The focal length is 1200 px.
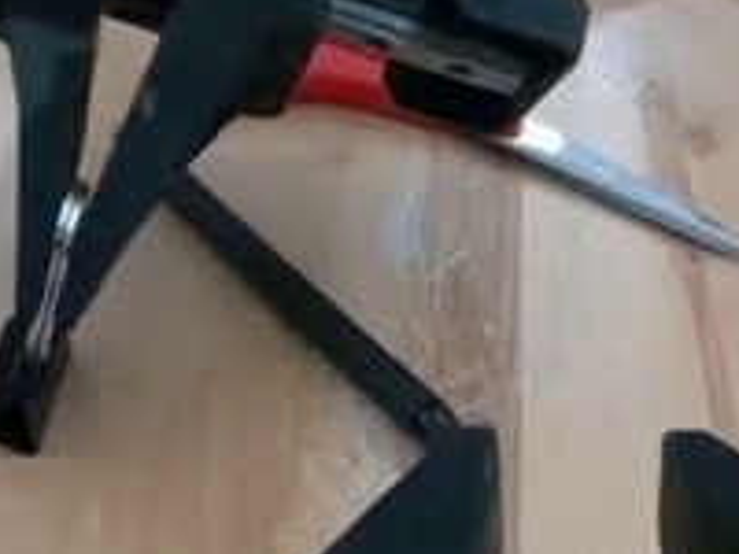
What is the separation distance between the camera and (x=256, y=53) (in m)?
0.240

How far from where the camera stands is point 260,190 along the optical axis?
1.049 ft

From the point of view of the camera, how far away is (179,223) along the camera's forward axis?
307 millimetres

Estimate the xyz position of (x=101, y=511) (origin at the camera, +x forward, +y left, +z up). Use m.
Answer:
(0.237, 0.052, -0.046)

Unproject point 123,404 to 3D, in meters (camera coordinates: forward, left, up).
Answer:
(0.259, 0.052, -0.027)

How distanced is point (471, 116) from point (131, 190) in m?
0.091

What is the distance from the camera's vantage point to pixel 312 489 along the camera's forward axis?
24.2cm

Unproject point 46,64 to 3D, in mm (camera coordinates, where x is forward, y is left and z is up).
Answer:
(238, 62, 41)

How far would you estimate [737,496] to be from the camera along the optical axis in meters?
0.087

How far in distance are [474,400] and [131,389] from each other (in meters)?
0.074

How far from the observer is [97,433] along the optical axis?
253 millimetres

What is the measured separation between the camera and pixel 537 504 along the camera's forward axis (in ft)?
0.783

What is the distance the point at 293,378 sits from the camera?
26.6 centimetres

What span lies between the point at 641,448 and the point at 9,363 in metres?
0.130

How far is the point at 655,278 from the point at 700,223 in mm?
25

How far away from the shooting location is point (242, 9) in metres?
0.237

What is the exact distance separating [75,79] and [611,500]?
135 mm

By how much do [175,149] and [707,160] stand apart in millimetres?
166
